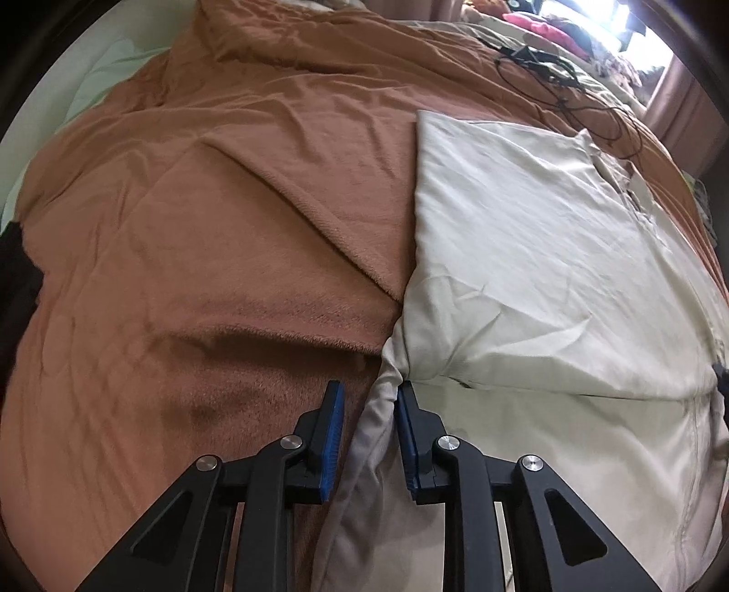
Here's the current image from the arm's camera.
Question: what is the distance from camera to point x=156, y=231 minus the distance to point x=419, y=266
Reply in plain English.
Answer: Compared with point x=419, y=266, point x=156, y=231 is farther from the lens by 0.023 m.

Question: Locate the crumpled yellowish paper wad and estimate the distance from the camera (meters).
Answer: I can't answer that: there isn't a crumpled yellowish paper wad in the photo.

